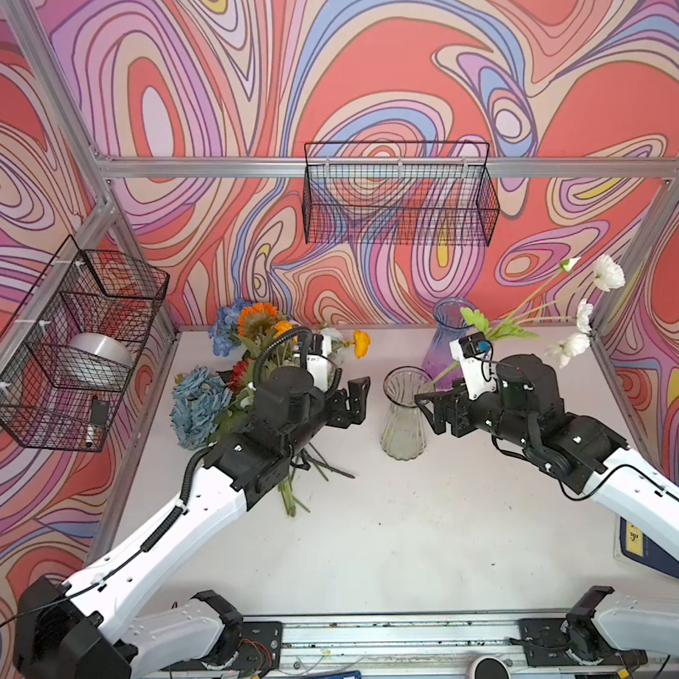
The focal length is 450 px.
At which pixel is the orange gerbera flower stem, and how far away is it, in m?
(253, 319), 0.995 m
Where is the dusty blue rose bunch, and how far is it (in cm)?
(199, 400), 90.9 cm
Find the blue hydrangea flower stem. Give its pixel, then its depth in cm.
(223, 332), 112.6 cm
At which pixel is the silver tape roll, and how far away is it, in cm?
(92, 359), 70.8 cm
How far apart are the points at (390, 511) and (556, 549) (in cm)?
32.6
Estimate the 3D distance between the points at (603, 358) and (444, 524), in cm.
70.9
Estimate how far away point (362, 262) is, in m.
1.140
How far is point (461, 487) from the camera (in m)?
0.933
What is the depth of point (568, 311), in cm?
127.5
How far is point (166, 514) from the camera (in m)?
0.470
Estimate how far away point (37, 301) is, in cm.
74.8
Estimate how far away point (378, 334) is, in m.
1.279
